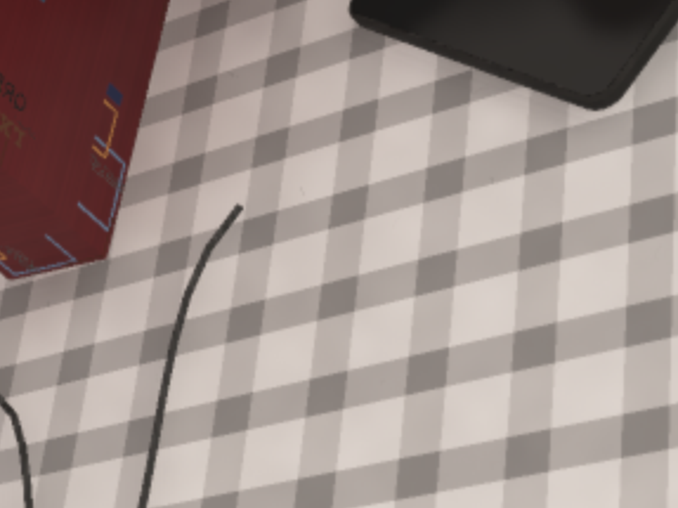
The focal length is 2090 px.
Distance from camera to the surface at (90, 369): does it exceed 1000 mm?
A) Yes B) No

B

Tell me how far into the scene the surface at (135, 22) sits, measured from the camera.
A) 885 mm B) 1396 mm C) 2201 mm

A

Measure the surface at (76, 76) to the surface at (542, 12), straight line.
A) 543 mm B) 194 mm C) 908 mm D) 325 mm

B

